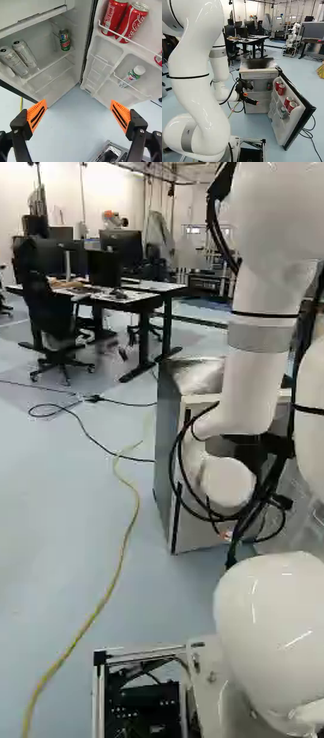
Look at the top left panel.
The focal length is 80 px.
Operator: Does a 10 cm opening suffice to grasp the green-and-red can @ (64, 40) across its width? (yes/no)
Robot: Yes.
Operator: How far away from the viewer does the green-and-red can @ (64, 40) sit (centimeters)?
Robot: Relative to the camera, the green-and-red can @ (64, 40) sits at a depth of 48.4 cm.
